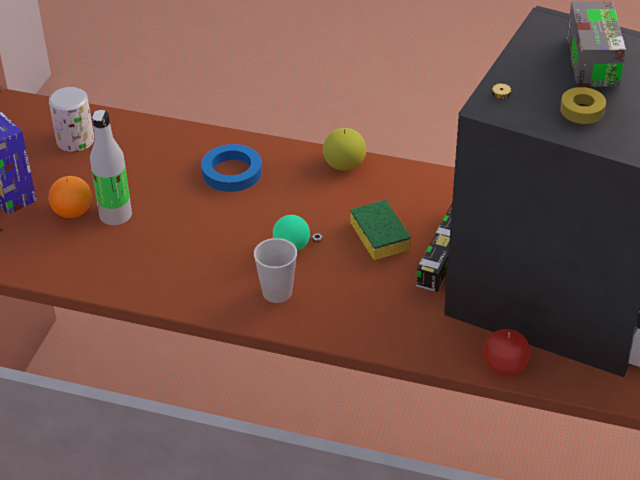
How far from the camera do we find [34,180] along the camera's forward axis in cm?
254.8

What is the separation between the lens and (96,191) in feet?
7.916

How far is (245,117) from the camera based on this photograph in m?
3.842

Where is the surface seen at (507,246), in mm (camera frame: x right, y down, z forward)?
(297, 10, 2102)

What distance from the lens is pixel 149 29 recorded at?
4182 mm

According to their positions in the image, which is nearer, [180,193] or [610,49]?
[610,49]

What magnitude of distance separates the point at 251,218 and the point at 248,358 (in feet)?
2.510

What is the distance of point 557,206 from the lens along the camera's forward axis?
2.002m

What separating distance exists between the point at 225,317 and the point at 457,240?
42.6cm

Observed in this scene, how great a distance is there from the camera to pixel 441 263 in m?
2.300

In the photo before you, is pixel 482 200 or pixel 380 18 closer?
pixel 482 200

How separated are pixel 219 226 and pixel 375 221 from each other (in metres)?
0.289

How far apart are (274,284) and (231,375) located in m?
0.898

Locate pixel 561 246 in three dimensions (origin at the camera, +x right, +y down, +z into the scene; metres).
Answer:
(0.373, 0.010, 2.048)

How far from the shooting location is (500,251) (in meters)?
2.116

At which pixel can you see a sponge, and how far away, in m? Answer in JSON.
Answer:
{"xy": [380, 229], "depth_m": 2.383}

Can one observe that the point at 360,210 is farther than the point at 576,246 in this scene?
Yes

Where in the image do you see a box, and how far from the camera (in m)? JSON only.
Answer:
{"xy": [595, 44], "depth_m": 1.993}

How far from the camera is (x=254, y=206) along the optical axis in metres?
2.485
